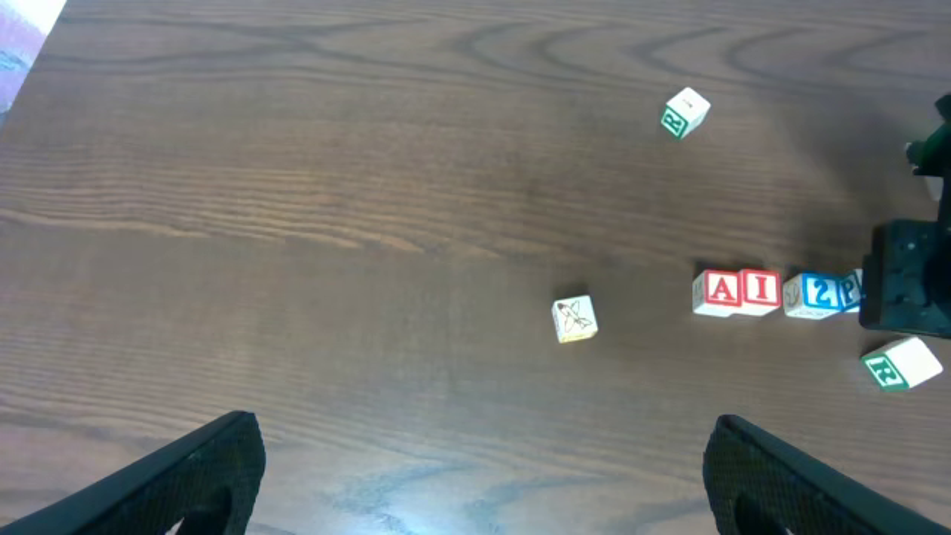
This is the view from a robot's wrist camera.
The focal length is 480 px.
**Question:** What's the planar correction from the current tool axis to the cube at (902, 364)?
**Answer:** Right by 32.3 cm, down by 15.5 cm

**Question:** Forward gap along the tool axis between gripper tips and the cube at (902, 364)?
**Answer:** 22.5 cm

